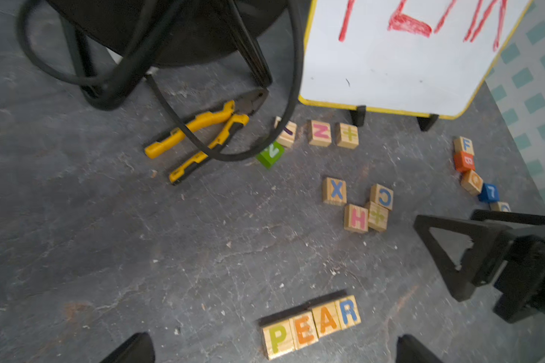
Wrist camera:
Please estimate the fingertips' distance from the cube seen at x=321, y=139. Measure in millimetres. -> 300 mm
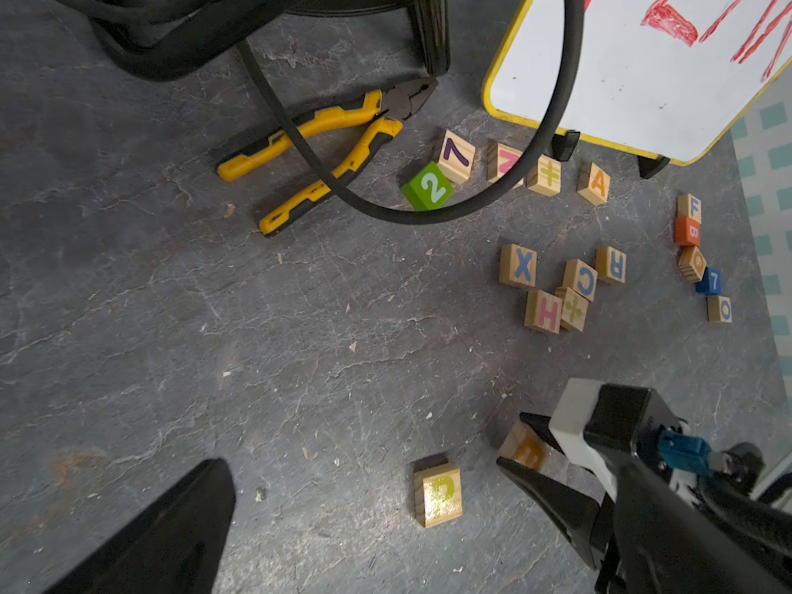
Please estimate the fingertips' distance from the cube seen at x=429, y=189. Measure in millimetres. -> 223 mm
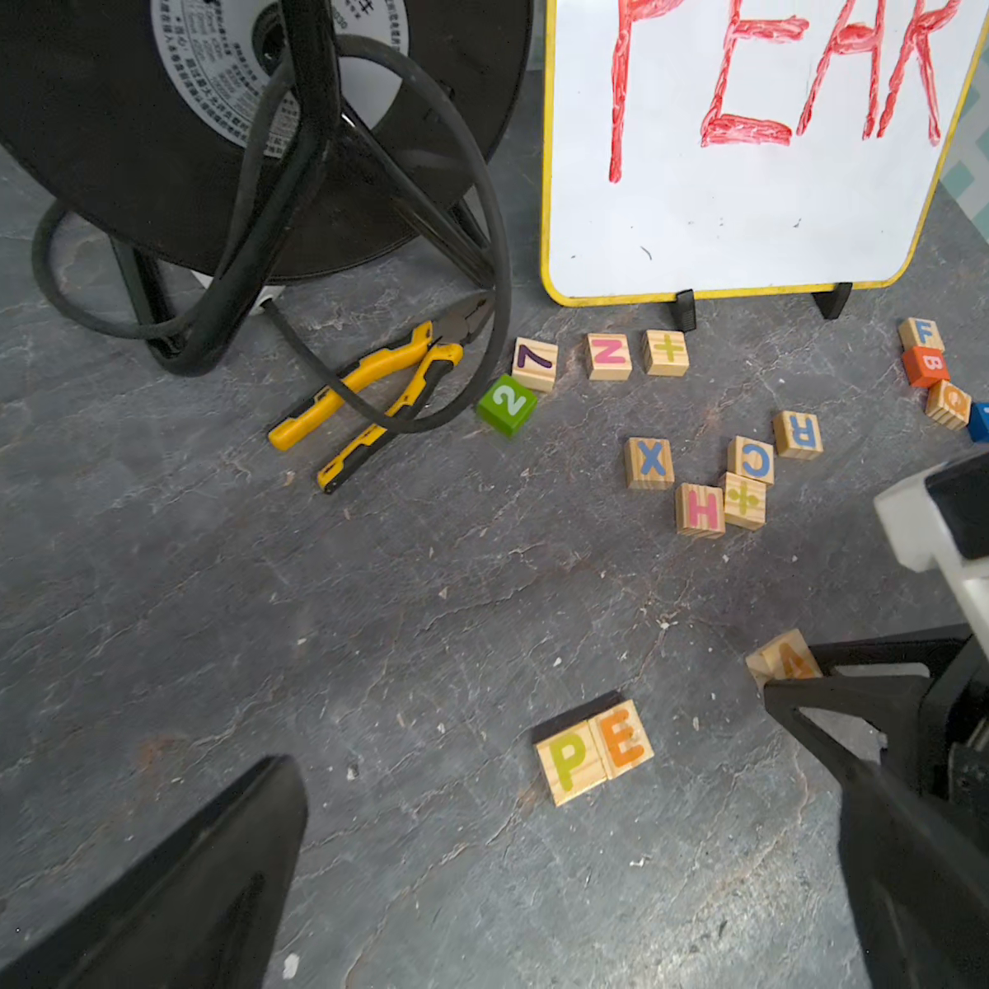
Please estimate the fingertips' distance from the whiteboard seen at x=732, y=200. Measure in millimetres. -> 405 mm
